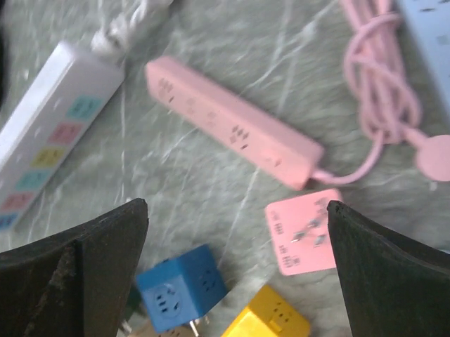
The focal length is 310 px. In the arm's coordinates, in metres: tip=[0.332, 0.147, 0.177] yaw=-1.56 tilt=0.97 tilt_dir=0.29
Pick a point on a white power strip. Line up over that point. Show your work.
White power strip: pixel (29, 176)
Where the gripper would land: (290, 195)
Gap right in the image ~ -0.343 m
Gap up in the image ~ 0.016 m
Image right, in the arm's axes = (cos(yaw), sin(yaw)) = (cos(-1.56), sin(-1.56)) = (0.011, -1.000)
Image up, in the arm's axes = (-sin(yaw), cos(yaw)) = (1.000, 0.011)
Move = gap right * image right + gap up * image up = -0.343 * (0.011, -1.000) + 0.016 * (1.000, 0.011) = (0.012, 0.343) m
Goal = tip + move = (0.332, 0.147) + (0.012, 0.343) = (0.344, 0.490) m
Length of the move = sqrt(0.012**2 + 0.343**2) = 0.343 m
Lined up already (within 0.02 m)? 0.343 >= 0.02, so no
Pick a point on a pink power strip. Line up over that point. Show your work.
Pink power strip: pixel (233, 129)
Where the gripper would land: (290, 195)
Gap right in the image ~ -0.060 m
Gap up in the image ~ 0.060 m
Image right, in the arm's axes = (cos(yaw), sin(yaw)) = (cos(-1.56), sin(-1.56)) = (0.011, -1.000)
Image up, in the arm's axes = (-sin(yaw), cos(yaw)) = (1.000, 0.011)
Move = gap right * image right + gap up * image up = -0.060 * (0.011, -1.000) + 0.060 * (1.000, 0.011) = (0.059, 0.061) m
Goal = tip + move = (0.332, 0.147) + (0.059, 0.061) = (0.391, 0.208) m
Length of the move = sqrt(0.059**2 + 0.061**2) = 0.085 m
Lined up already (within 0.02 m)? 0.085 >= 0.02, so no
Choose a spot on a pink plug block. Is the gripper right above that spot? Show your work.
Pink plug block: pixel (303, 232)
Where the gripper would land: (290, 195)
Gap right in the image ~ 0.010 m
Gap up in the image ~ -0.030 m
Image right, in the arm's axes = (cos(yaw), sin(yaw)) = (cos(-1.56), sin(-1.56)) = (0.011, -1.000)
Image up, in the arm's axes = (-sin(yaw), cos(yaw)) = (1.000, 0.011)
Move = gap right * image right + gap up * image up = 0.010 * (0.011, -1.000) + (-0.030) * (1.000, 0.011) = (-0.030, -0.010) m
Goal = tip + move = (0.332, 0.147) + (-0.030, -0.010) = (0.302, 0.137) m
Length of the move = sqrt((-0.030)**2 + (-0.010)**2) = 0.032 m
Lined up (within 0.02 m)? 0.032 >= 0.02, so no
